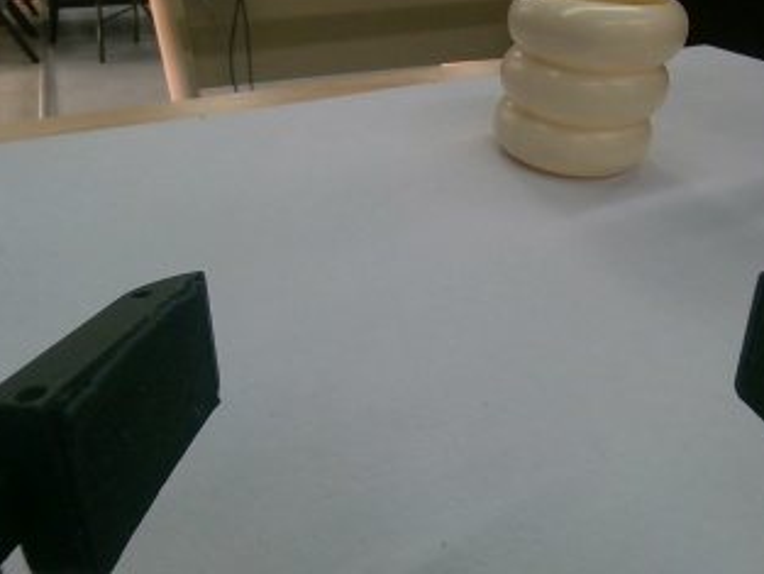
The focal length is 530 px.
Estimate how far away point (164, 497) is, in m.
0.157
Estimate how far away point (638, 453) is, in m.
0.177
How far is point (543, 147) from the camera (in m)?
0.325
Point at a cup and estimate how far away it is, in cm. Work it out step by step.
Pixel: (591, 89)
Opposite edges: (500, 68), (667, 89)
Apparent span = sqrt((667 - 500)^2 + (89 - 68)^2) = 168 px
True span: about 10.0 cm
Depth = focal length * true span / apparent span = 530 * 10.0 / 168 = 31.5 cm
